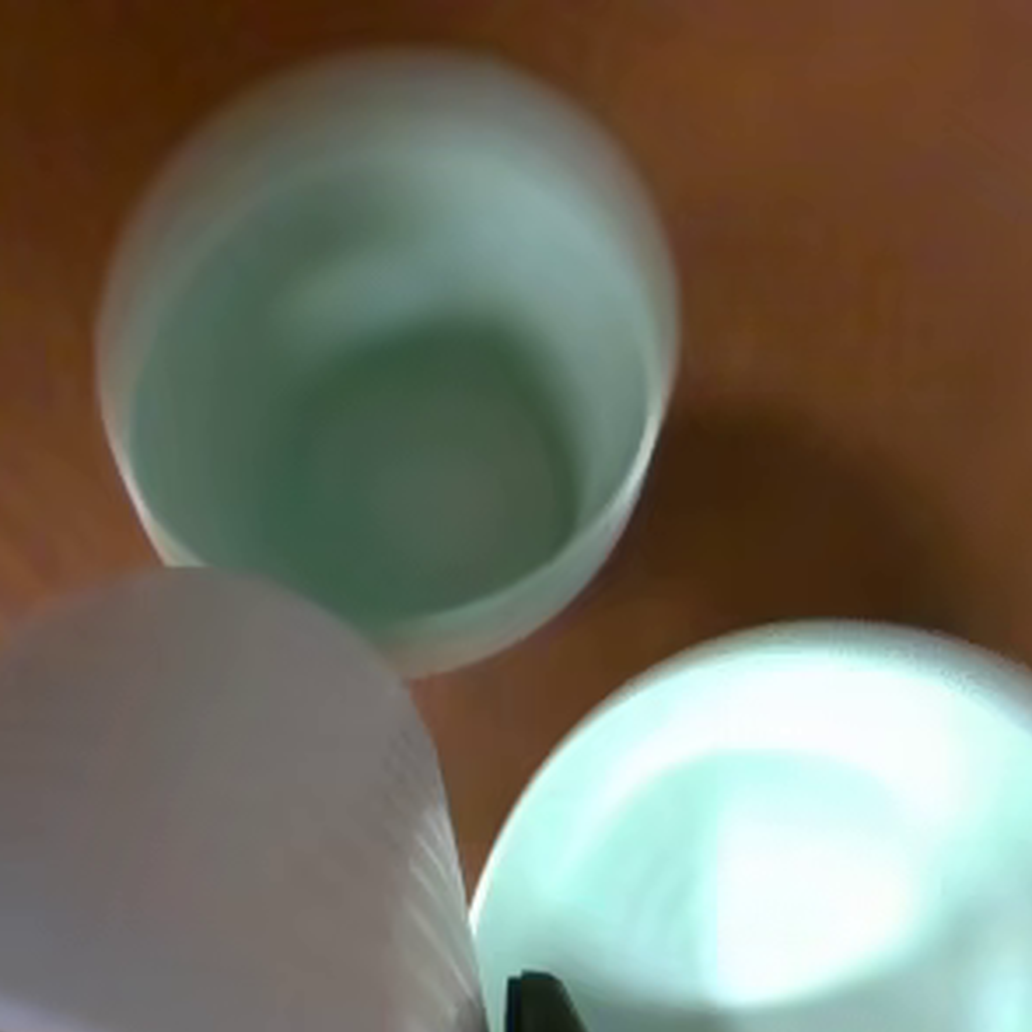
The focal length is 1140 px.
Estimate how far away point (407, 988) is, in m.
0.07
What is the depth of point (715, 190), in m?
0.25
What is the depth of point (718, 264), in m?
0.25
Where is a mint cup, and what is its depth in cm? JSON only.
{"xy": [390, 327], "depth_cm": 24.7}
